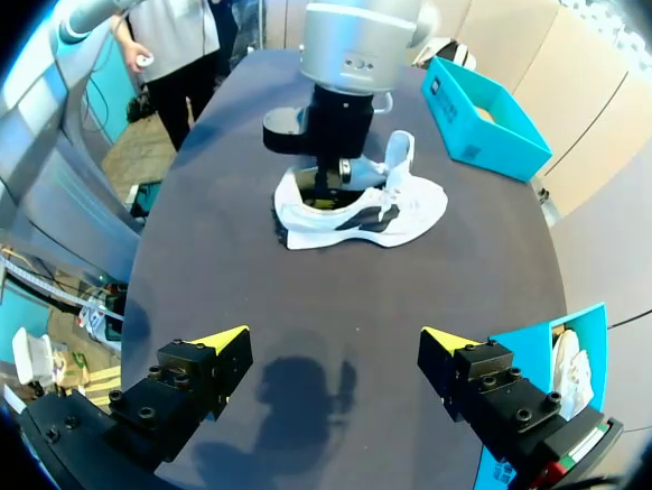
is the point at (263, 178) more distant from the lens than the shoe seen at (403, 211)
yes
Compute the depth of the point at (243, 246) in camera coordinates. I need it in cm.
36.0 cm
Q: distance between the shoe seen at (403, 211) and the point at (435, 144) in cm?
30.1 cm
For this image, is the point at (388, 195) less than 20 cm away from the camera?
no
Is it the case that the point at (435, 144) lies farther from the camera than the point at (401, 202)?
yes
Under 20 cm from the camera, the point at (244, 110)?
no
